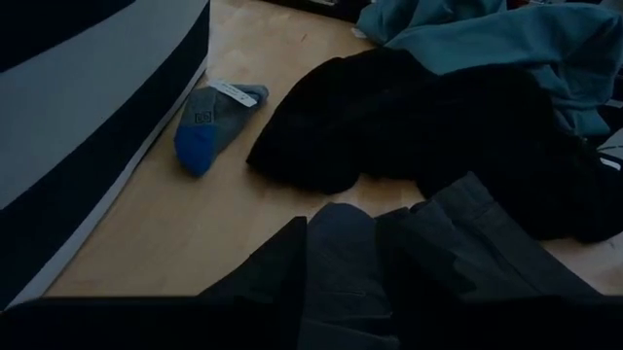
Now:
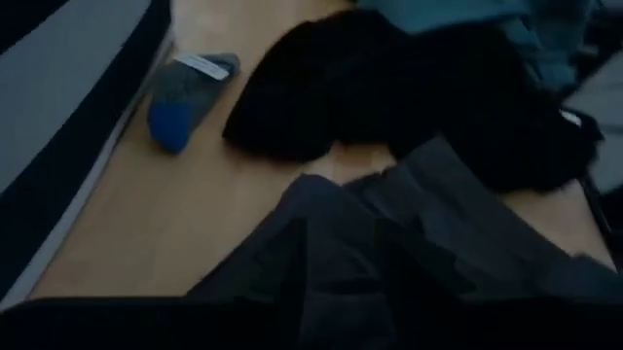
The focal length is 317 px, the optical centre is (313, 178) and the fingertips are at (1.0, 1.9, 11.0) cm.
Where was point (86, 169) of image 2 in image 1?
[107, 184]
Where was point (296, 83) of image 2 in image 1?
[324, 114]
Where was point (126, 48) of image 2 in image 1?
[159, 71]
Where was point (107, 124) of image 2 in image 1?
[133, 142]
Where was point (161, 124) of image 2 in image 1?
[186, 146]
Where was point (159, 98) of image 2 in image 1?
[187, 120]
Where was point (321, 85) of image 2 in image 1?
[349, 117]
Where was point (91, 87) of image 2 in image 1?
[121, 104]
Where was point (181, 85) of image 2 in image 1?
[210, 109]
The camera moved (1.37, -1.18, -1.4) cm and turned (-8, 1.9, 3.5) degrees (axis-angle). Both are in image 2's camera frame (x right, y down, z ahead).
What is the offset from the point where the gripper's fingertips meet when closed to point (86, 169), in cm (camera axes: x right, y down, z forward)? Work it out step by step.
Match in image 1: (107, 184)
Lens distortion: small
Without the rotation = (107, 184) rotated by (8, -1.9, -3.5) degrees = (90, 153)
Disparity in y = 153 − 169 = -16 px
Pixels from centre = 153 − 178 = -25 px
Depth = (focal length × move down − pixels from centre × move ahead) / disparity = (317 × (-1.18) − (-25) × (-1.4)) / (-16) = (-374.06 − 35) / (-16) = -409.06 / (-16) = 25.6 cm
Right of the camera ≈ -18.7 cm
Down from the camera ≈ -0.7 cm
From the fingertips = (right, down, depth) − fingertips = (-18.7, -0.7, 25.6) − (1.0, 1.9, 11.0) = (-19.7, -2.6, 14.6) cm
Between the fingers? no
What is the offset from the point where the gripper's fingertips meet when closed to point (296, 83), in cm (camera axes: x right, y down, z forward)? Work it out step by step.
Match in image 1: (324, 114)
Lens distortion: small, but the point shifts too little to triangulate reliably
Estimated depth ≈ 34.0 cm
Right of the camera = (x − centre x) × depth / focal length = (296 − 313) × 34.0 / 317 = -1.8 cm
Down from the camera = (y − centre y) × depth / focal length = (83 − 178) × 34.0 / 317 = -10.2 cm
From the fingertips = (right, down, depth) − fingertips = (-1.8, -10.2, 34.0) − (1.0, 1.9, 11.0) = (-2.8, -12.1, 23.0) cm
Between the fingers? no
